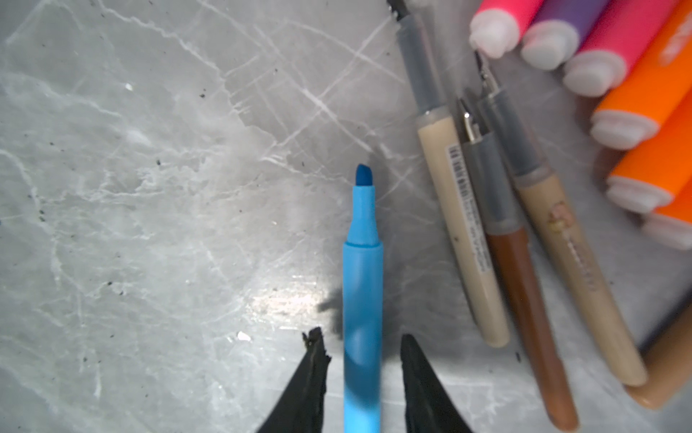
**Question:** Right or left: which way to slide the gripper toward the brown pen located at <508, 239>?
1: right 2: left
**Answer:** 1

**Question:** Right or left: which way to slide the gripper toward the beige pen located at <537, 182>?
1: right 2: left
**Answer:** 1

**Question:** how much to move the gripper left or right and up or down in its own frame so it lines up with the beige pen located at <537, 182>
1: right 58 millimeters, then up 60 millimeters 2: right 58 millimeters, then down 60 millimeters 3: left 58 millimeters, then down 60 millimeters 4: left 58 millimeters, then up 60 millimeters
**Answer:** 1

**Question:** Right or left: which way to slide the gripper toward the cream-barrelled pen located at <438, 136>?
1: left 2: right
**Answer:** 2

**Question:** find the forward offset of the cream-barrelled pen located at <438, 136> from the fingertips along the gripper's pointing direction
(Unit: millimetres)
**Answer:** 20 millimeters

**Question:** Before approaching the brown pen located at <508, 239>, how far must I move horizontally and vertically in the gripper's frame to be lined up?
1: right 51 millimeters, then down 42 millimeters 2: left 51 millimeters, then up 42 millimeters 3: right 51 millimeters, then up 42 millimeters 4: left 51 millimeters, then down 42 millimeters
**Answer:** 3

